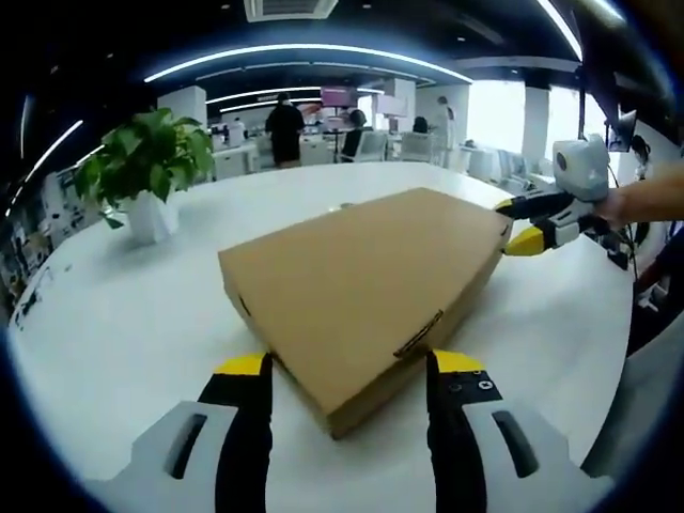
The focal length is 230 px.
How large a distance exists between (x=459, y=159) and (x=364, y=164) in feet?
12.135

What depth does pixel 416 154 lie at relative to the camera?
3015 mm

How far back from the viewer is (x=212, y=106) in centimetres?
435.3

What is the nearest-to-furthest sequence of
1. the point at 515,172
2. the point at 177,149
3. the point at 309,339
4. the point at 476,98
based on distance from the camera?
the point at 309,339
the point at 177,149
the point at 515,172
the point at 476,98

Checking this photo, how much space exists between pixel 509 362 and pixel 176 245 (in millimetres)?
570

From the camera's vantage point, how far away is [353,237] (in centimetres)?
17.3

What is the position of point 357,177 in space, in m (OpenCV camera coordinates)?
(0.026, -0.270, 0.765)

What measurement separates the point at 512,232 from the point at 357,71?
6.101 metres

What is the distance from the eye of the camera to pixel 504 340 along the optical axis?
18.9 cm

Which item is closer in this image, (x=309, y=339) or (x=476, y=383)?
(x=476, y=383)

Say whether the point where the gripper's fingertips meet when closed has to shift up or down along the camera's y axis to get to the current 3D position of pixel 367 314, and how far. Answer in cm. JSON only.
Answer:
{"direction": "up", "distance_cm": 2.1}

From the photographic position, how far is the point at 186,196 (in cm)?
70.5

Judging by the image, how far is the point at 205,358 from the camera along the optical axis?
173 millimetres

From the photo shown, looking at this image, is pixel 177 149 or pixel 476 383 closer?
pixel 476 383

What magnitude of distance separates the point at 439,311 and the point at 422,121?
342.2 cm

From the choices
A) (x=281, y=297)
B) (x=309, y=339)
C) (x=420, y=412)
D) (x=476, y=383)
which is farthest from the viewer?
(x=420, y=412)

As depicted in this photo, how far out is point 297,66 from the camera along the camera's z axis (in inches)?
149.62

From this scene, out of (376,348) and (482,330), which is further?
(482,330)

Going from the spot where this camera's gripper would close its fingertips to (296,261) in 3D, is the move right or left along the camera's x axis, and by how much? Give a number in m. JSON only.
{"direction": "left", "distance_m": 0.033}

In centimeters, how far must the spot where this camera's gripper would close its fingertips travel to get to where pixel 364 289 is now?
3.3

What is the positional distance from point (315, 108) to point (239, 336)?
6.560 m

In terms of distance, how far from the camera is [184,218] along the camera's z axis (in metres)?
0.495

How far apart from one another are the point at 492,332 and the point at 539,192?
0.198 m

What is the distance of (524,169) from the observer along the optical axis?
98.06 inches

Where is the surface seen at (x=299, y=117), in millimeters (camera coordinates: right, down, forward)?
(-608, -1659, 2313)

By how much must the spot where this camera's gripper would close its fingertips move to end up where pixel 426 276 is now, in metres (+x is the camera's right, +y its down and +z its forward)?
(0.050, -0.037, 0.009)

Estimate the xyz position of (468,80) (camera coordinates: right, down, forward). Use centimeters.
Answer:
(288.5, -424.0, 369.6)
